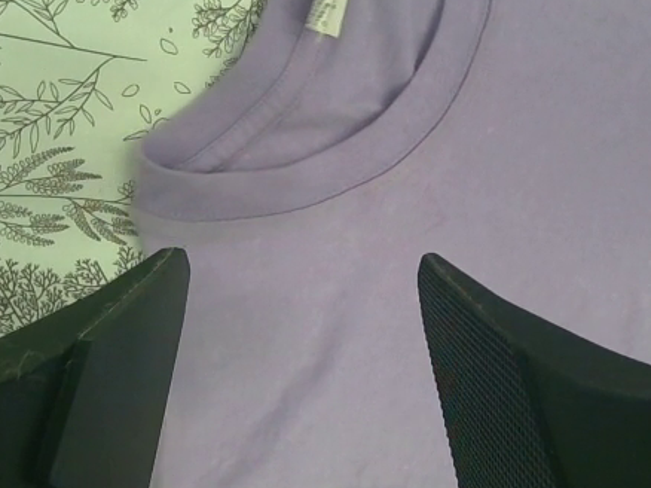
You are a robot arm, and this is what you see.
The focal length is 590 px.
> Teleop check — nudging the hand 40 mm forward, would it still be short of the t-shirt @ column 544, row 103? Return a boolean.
true
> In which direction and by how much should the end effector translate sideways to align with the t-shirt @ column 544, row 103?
right 104 mm
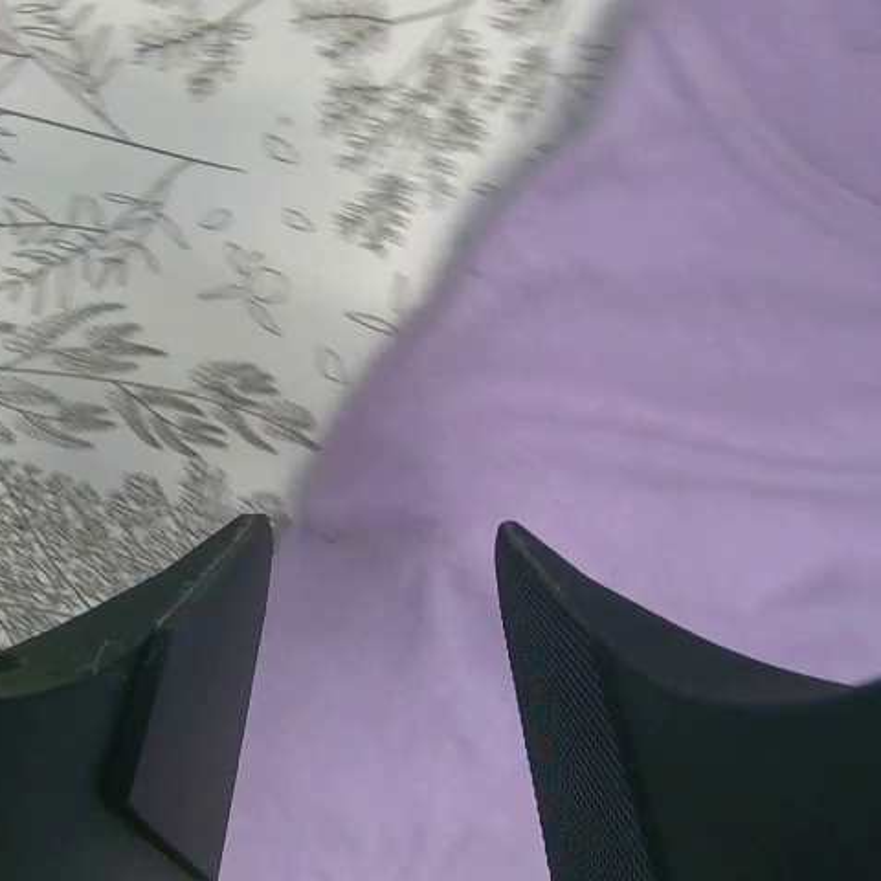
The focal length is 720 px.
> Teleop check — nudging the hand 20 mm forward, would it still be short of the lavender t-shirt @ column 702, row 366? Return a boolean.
true
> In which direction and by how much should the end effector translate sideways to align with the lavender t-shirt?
right 82 mm
